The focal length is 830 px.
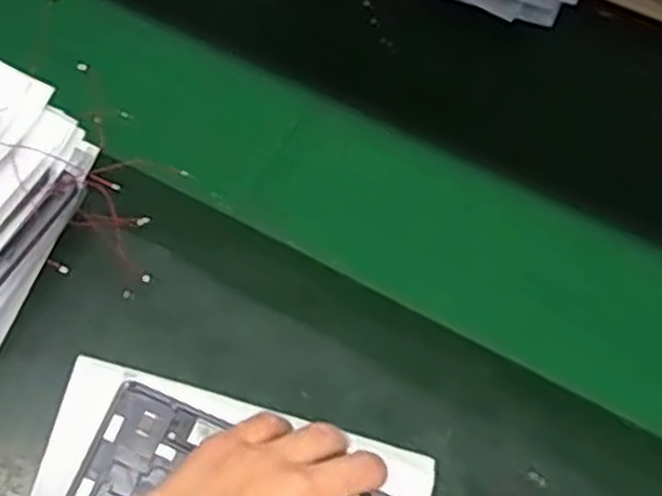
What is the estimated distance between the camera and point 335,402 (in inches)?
18.35

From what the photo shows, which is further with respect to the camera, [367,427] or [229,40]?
[229,40]

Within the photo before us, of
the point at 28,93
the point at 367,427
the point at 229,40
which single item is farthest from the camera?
the point at 229,40

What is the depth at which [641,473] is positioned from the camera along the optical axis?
48.6cm

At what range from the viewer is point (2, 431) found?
0.427m

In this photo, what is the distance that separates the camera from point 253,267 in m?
0.488

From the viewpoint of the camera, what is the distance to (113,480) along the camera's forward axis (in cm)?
42.6

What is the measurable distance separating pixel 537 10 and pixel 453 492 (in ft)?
1.119

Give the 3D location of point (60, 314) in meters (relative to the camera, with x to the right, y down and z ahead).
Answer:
(-0.158, 0.039, 0.459)

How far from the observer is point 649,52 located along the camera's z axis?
668 millimetres

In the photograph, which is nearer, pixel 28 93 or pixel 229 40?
pixel 28 93

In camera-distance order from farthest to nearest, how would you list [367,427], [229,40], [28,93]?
[229,40]
[367,427]
[28,93]

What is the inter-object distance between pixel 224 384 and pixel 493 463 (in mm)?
150

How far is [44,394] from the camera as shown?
0.440 m

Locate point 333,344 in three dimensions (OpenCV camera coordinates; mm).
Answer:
(-2, 54, 479)

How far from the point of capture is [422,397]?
1.572 ft

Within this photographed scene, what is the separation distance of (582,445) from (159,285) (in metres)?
0.246

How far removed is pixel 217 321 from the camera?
47.7cm

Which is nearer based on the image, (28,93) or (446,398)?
(28,93)

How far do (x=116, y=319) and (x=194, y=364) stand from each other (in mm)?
53

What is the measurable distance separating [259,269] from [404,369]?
0.098 meters

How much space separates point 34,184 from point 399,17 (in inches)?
13.76

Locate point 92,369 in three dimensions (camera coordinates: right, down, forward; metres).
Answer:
(-0.135, 0.068, 0.448)
